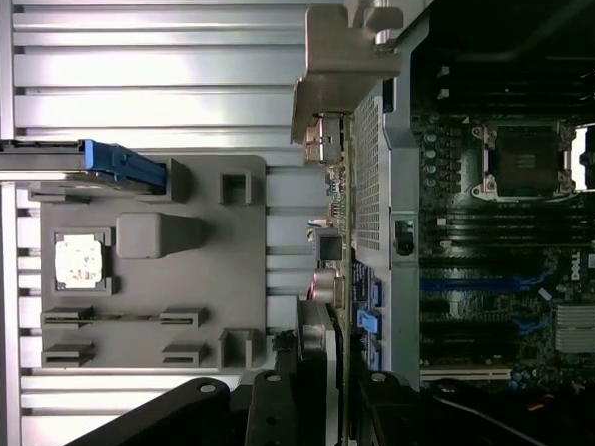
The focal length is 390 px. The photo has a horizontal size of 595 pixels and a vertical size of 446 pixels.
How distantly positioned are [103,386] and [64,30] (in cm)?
35.4

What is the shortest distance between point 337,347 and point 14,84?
16.83 inches

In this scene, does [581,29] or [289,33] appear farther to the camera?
[289,33]

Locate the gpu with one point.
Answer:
[343, 237]

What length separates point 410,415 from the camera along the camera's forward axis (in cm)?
8.7

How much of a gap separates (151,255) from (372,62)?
18.5cm

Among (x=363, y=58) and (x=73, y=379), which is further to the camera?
(x=73, y=379)

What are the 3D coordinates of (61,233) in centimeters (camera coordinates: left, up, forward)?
(22.1, -1.0, 36.5)

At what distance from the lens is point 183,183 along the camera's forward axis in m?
0.369

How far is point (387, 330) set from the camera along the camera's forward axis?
0.732 ft

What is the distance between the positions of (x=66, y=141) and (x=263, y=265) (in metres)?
0.204

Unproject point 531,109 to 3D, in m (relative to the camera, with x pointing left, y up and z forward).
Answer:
(-0.219, 0.106, 0.367)

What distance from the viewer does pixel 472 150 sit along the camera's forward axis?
36.7 cm

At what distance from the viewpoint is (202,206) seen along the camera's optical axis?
1.252 ft

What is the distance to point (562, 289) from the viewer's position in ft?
1.199

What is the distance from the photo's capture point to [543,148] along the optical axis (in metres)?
0.366

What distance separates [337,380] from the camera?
0.123 m
